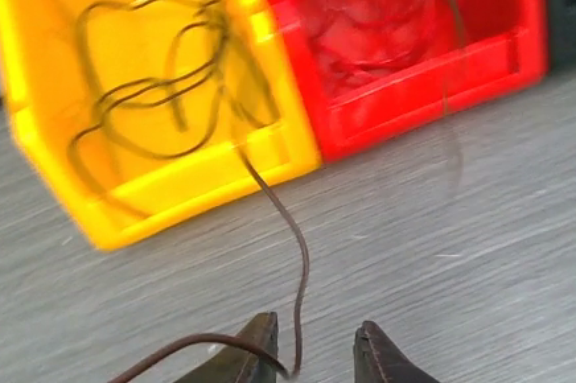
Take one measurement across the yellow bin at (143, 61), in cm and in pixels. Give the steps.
Real size ≈ 12.2 cm
Edge pixels: (8, 113), (275, 24)
Apparent size = √((275 - 8)² + (113 - 24)²) = 281 px
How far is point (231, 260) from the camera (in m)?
0.276
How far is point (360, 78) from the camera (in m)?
0.290
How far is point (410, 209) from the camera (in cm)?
27.4
